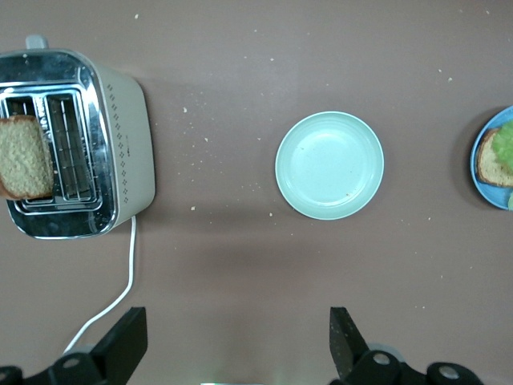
**Question:** does the tool need to go right to center on the toaster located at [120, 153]
Yes or no?
**Answer:** No

**Question:** To aim the TCP right at the toaster, is that up or down in the image?
**Answer:** Up

**Question:** How far ahead of the fingertips, along the gripper's axis, is the toaster?
**Answer:** 27.9 centimeters

